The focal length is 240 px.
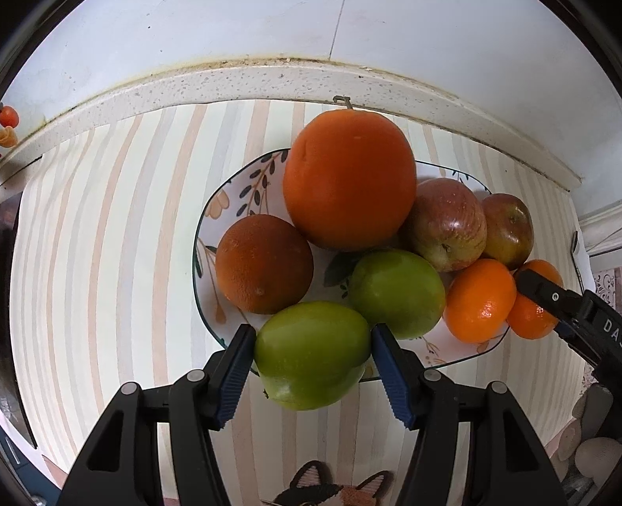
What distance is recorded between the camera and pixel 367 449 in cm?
14.6

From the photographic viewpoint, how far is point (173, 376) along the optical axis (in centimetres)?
14.4

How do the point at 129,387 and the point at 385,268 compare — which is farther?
the point at 385,268

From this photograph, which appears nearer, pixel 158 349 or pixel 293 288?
pixel 293 288

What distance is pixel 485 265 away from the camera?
0.130 meters

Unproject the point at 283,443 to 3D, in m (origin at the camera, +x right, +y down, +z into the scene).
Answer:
(-0.021, 0.145, 0.142)

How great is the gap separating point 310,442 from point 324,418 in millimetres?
25

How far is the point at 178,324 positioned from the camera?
0.153 metres

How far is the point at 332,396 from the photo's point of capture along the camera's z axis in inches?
3.66

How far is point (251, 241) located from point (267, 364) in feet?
0.185

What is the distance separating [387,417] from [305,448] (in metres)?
0.070

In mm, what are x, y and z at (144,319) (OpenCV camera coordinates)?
(-129, 50, 150)

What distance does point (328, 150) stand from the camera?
4.18 inches

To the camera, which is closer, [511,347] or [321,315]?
[321,315]

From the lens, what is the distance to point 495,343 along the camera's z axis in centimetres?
15.0

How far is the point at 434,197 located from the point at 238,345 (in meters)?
0.133

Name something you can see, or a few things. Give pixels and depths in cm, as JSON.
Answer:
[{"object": "floral plate", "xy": [236, 190], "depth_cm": 15.6}, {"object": "green apple", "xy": [310, 352], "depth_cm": 9.1}, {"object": "speckled counter backsplash", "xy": [271, 82], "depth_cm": 18.5}, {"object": "small orange", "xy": [480, 300], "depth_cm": 12.4}, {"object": "striped mat", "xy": [113, 233], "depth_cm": 16.0}]

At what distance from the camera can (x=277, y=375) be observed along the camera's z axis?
9.1 cm
